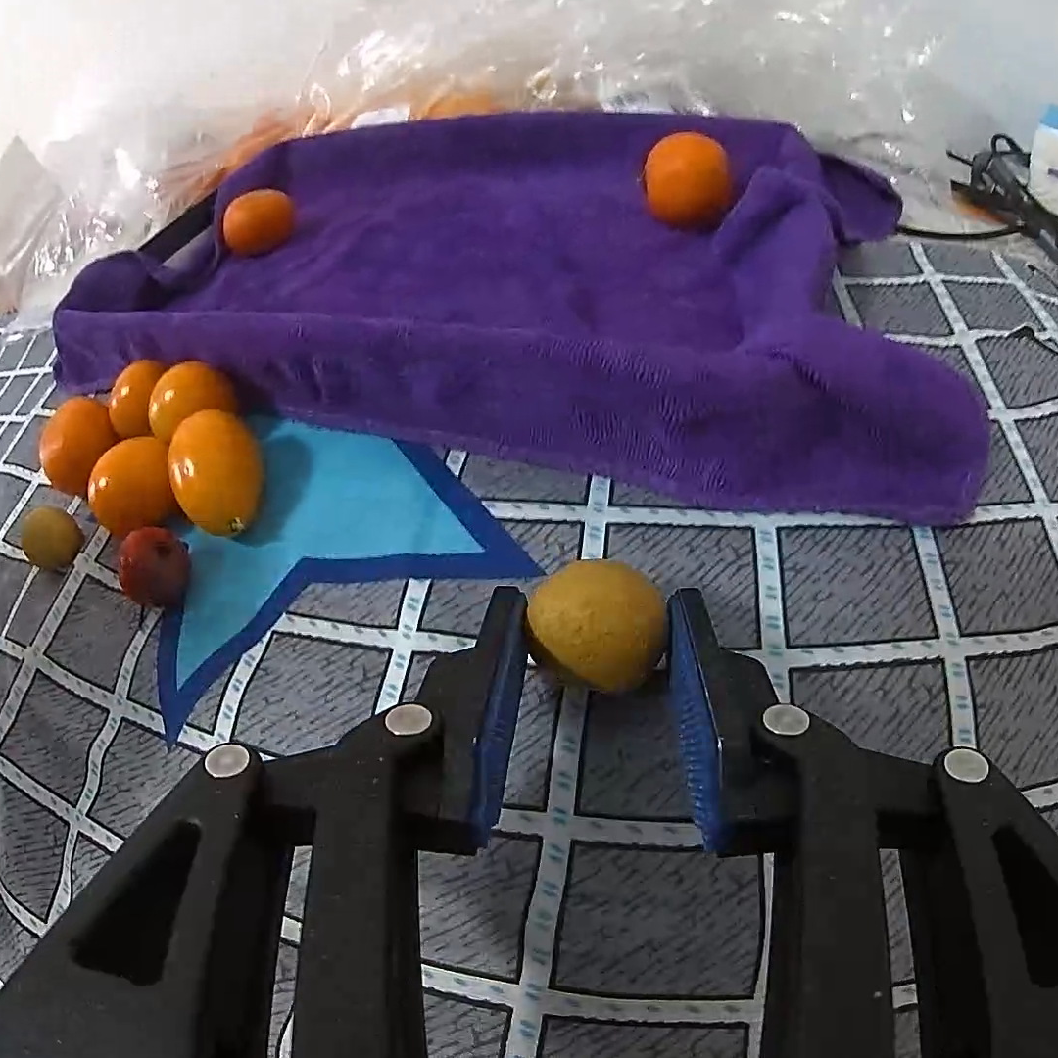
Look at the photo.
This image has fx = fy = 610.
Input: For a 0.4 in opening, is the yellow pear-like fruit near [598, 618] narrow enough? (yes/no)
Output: No.
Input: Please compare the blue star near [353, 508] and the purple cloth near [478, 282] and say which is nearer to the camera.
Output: blue star
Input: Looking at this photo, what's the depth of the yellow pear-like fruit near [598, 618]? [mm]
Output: 105
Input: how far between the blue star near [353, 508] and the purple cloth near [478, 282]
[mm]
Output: 107
